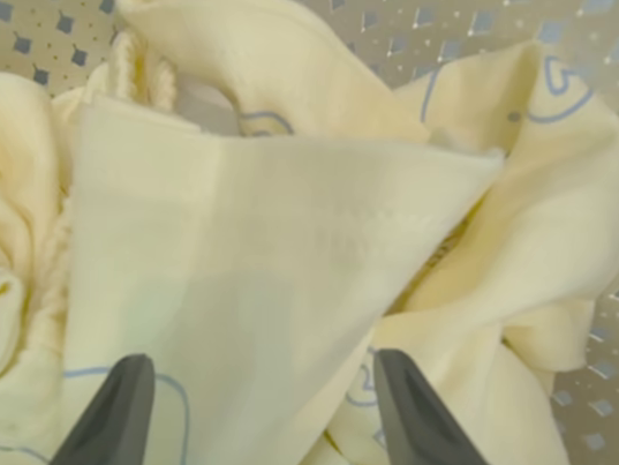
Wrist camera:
1. is the camera less than 2.1 inches away from the point at (x=17, y=204)
No
2. Depth estimate for the clothes at (x=209, y=245), please.
4.1 inches
3. Between the point at (x=548, y=134) and the clothes at (x=209, y=245), what's the distance?
3.2 inches
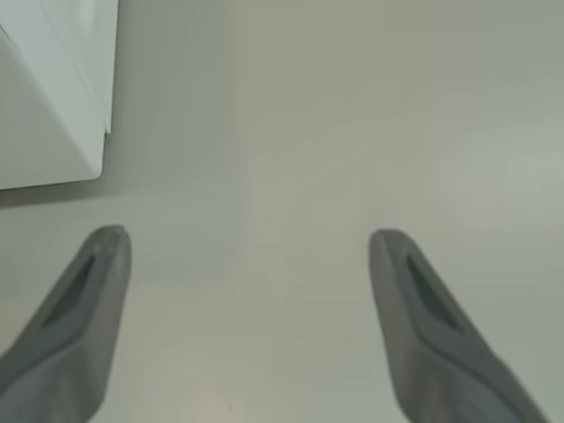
4. is the camera less than 9 inches away from the point at (x=144, y=194)
No
5. Depth estimate for the point at (x=5, y=285), please.
15.9 inches
6. Between the point at (x=144, y=194) and the point at (x=448, y=367), what's the distance?
14.7 inches
